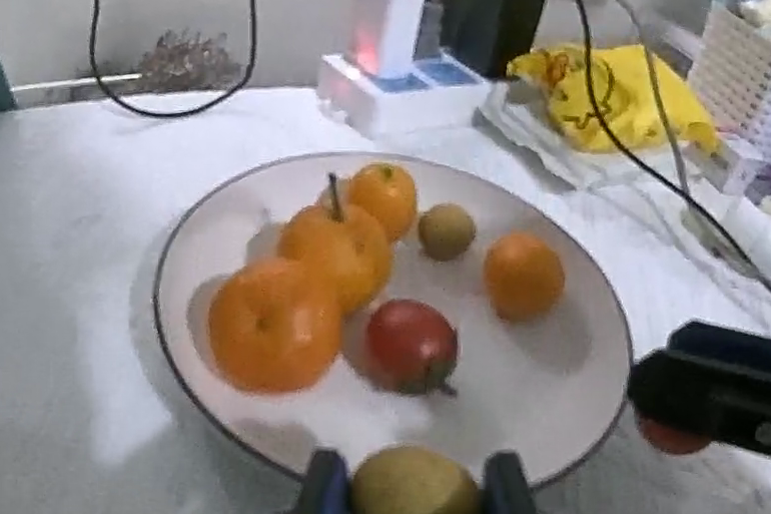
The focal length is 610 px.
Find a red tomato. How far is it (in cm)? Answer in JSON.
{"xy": [413, 346], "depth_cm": 20.2}
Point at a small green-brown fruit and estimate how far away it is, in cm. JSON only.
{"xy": [448, 230], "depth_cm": 26.4}
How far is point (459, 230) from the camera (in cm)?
26.5
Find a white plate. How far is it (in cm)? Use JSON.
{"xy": [576, 284], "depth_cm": 25.5}
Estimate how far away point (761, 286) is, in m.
0.33
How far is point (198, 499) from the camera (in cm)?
17.6
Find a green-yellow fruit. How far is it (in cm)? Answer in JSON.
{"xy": [416, 511], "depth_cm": 10.9}
